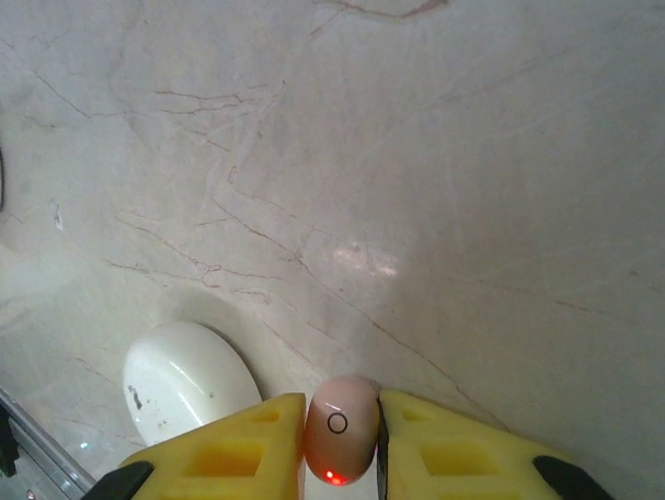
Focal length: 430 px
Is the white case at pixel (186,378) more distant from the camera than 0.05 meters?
Yes.
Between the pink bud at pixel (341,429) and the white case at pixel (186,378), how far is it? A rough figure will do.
0.05 meters.
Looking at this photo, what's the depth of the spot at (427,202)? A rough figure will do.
0.08 meters.
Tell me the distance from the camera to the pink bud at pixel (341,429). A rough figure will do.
0.08 meters.
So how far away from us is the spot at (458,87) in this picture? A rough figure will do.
0.07 meters.
